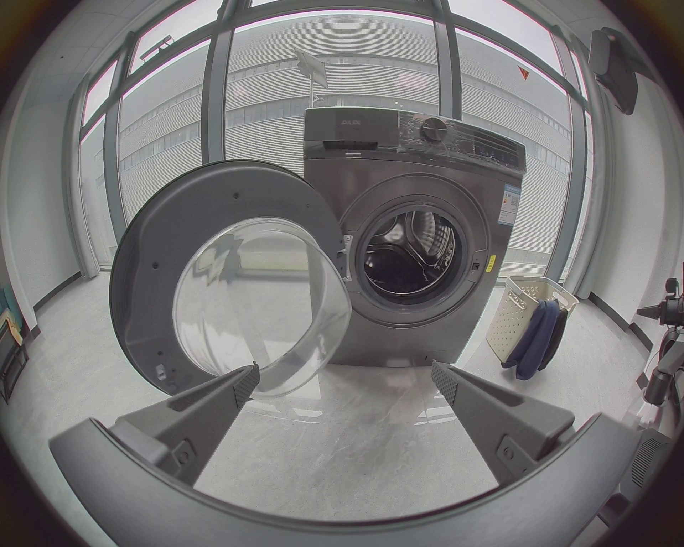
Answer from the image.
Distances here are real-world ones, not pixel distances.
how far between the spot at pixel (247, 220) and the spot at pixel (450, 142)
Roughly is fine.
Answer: 451 millimeters
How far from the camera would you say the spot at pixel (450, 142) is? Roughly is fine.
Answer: 329 millimeters
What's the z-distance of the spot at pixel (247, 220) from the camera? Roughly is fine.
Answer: 236 millimeters
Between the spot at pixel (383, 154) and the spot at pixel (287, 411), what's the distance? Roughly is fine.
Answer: 803 millimeters
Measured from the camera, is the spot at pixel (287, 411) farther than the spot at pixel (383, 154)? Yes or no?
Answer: yes
